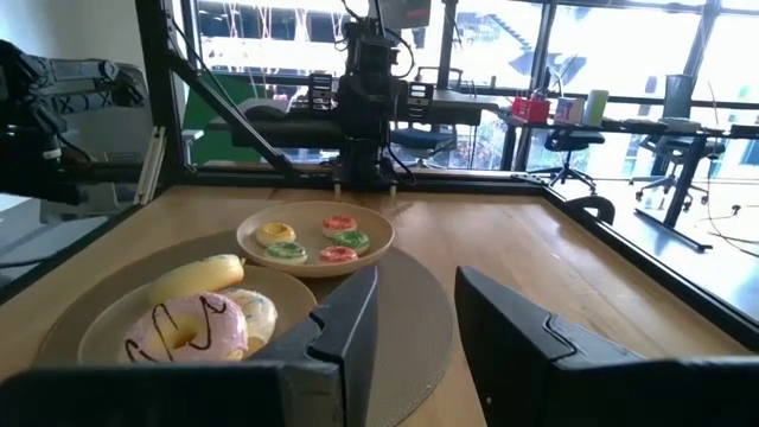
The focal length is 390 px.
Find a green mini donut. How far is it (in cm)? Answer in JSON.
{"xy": [351, 239], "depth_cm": 48.8}
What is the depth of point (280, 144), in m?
0.944
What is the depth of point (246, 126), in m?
0.702
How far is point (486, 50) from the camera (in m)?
3.262
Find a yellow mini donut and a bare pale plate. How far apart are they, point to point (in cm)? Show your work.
Yellow mini donut: at (275, 231), depth ~ 49.9 cm
Bare pale plate: at (304, 215), depth ~ 55.1 cm
Offset across the image ~ 3.4 cm
Depth offset = 55.1 - 49.9 = 5.2 cm
Straight-line distance = sqrt(offset across the image**2 + depth offset**2) = sqrt(3.4**2 + 5.2**2) = 6.2 cm
